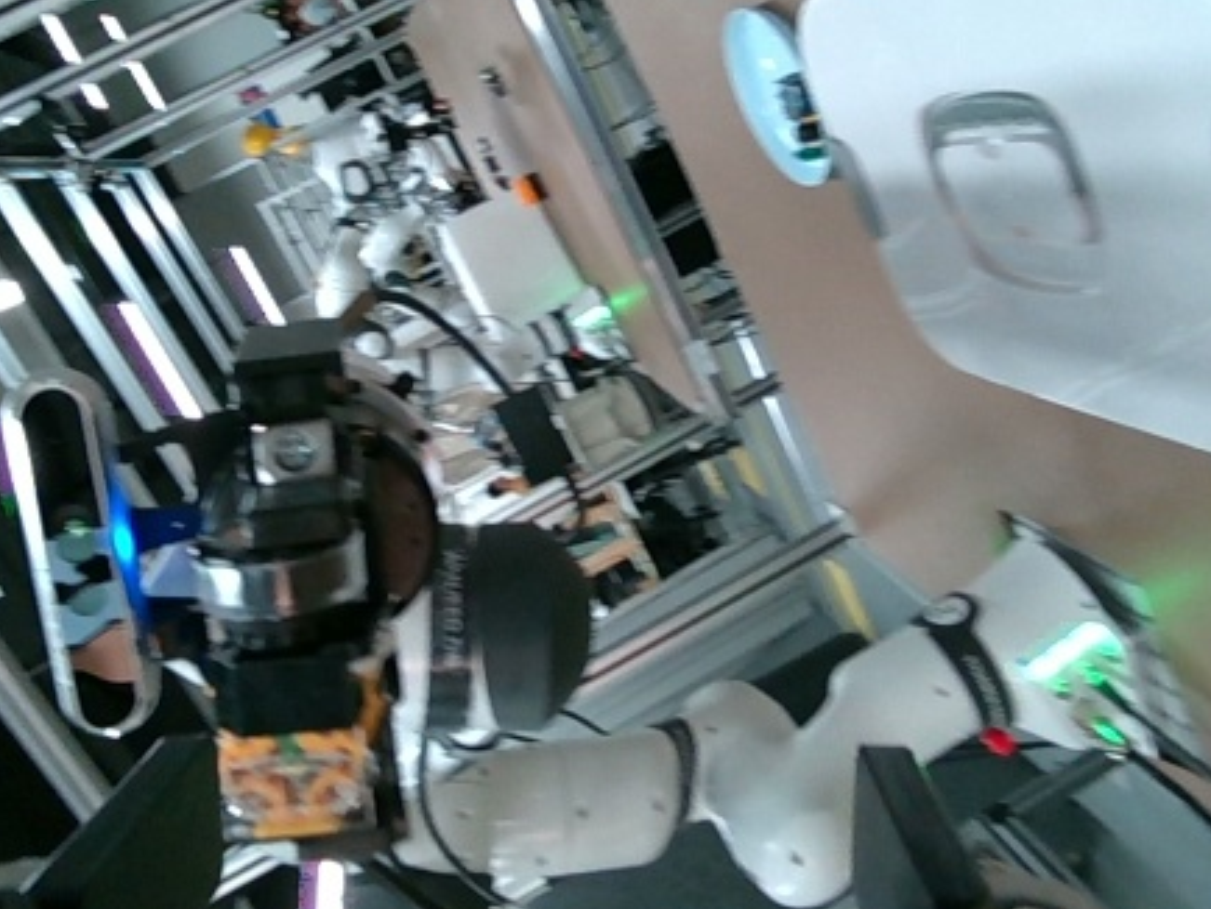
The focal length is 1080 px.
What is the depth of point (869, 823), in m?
0.139
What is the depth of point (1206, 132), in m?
0.350
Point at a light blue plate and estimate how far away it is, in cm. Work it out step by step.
Location: (763, 57)
Edge pixels: (746, 10), (798, 183)
Size in the image = sqrt((798 - 746)^2 + (183 - 10)^2) = 181 px
Actual size ≈ 18.0 cm
Distance from the camera = focal length * actual size / size in the image = 1080 * 18.0 / 181 = 107.4 cm
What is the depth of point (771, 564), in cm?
171.3
